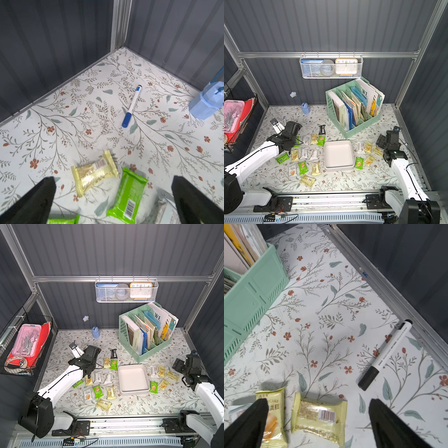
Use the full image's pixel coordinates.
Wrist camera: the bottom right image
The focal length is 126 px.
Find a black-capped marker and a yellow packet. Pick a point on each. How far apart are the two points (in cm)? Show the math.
Black-capped marker: at (386, 356), depth ≈ 20.9 cm
Yellow packet: at (319, 414), depth ≈ 20.5 cm
Gap across the image ≈ 14.3 cm
Depth gap = 20.9 − 20.5 = 0.4 cm
Distance = √(gap across the image² + depth gap²) = √(14.3² + 0.4²) = 14.3 cm
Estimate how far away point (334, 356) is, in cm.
23.5
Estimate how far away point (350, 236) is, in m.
0.390
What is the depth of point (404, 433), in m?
0.060
